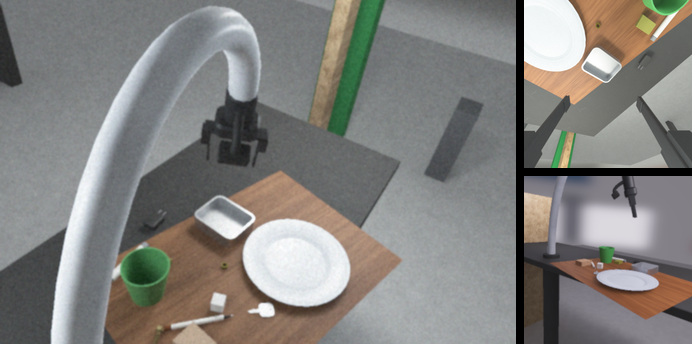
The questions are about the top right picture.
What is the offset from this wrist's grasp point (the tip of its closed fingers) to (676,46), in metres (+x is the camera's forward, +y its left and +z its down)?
(0.217, -0.243, -0.149)

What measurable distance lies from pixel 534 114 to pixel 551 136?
91.60 inches

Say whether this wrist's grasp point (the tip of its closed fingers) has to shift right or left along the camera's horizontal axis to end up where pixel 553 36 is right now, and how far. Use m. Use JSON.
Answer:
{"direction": "left", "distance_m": 0.154}

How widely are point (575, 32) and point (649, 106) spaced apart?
1901mm

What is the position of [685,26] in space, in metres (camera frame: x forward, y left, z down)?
(0.290, -0.236, -0.176)

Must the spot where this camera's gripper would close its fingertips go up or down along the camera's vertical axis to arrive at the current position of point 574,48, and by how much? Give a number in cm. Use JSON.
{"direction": "up", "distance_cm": 13.0}

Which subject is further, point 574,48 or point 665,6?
point 574,48

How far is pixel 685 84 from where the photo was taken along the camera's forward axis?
153.1 cm

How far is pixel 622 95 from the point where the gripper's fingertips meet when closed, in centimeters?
35.9

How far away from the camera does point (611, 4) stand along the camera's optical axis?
0.802ft

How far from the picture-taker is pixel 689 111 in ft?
6.753

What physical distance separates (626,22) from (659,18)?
0.307ft

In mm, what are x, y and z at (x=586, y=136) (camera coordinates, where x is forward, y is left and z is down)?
(2428, 544, 1354)

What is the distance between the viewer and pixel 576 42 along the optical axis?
0.284 metres

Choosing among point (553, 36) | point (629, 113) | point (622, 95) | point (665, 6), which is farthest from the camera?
point (629, 113)

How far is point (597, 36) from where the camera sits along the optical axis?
28.8 cm

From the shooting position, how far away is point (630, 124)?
86.92 inches

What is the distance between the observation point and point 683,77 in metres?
1.429

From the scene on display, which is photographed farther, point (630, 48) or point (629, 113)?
point (629, 113)

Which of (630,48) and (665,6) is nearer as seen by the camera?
(665,6)

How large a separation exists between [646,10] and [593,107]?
446mm

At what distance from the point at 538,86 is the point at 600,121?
38.4cm

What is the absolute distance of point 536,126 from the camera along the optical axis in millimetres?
1976

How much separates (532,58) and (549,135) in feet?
1.086

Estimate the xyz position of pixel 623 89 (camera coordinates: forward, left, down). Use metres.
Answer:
(0.435, -0.070, 0.027)

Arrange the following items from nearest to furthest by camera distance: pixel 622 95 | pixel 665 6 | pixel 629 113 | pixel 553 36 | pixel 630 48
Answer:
pixel 665 6, pixel 553 36, pixel 630 48, pixel 622 95, pixel 629 113

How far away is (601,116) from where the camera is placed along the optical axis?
1.817ft
